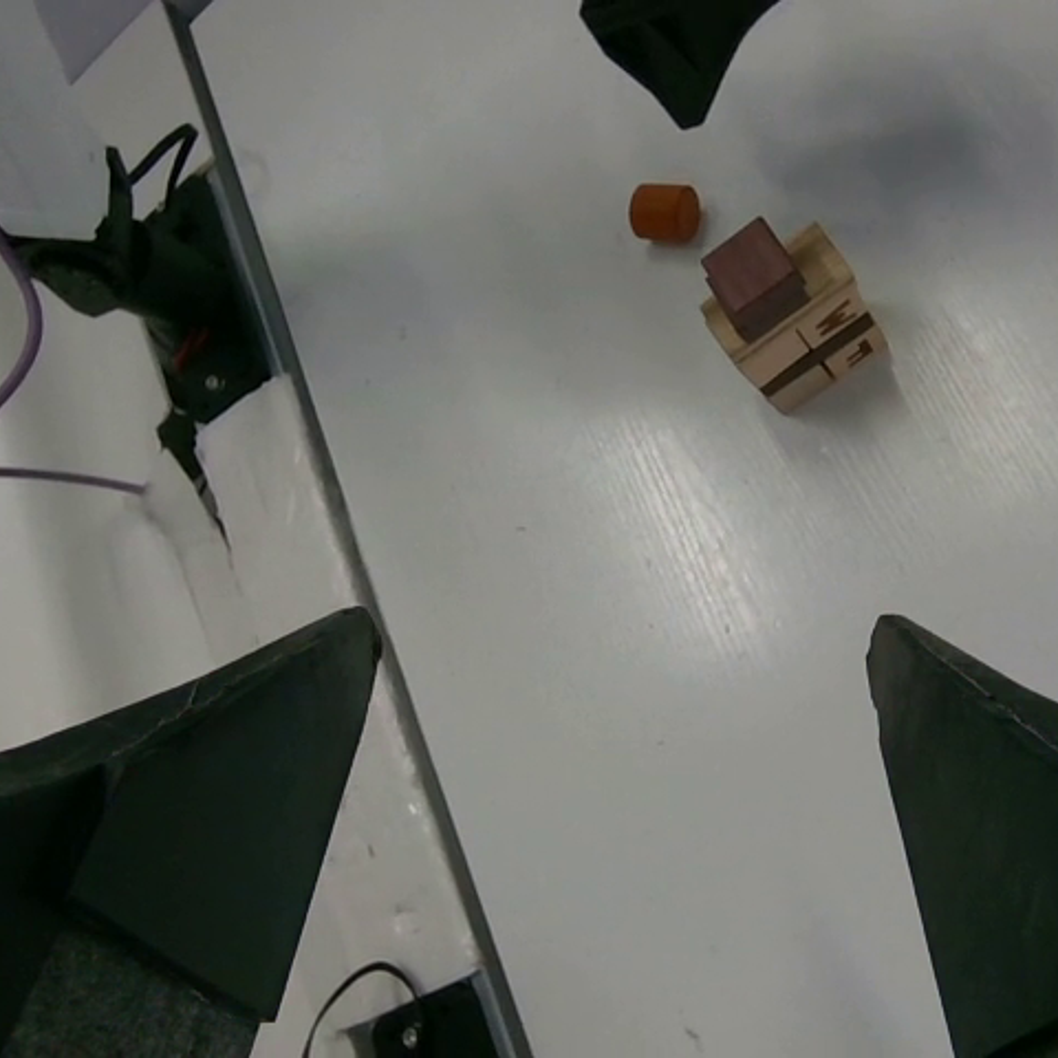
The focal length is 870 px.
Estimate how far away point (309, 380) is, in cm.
59.0
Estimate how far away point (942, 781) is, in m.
0.11
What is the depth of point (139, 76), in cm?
71.9
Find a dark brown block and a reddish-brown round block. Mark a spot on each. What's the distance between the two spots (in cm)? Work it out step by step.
Dark brown block: at (752, 276), depth ≈ 33.0 cm
Reddish-brown round block: at (664, 210), depth ≈ 46.0 cm
Difference across the image ≈ 7.9 cm
Depth difference = 46.0 - 33.0 = 13.0 cm
Total distance = sqrt(difference across the image^2 + depth difference^2) = sqrt(7.9^2 + 13.0^2) = 15.2 cm
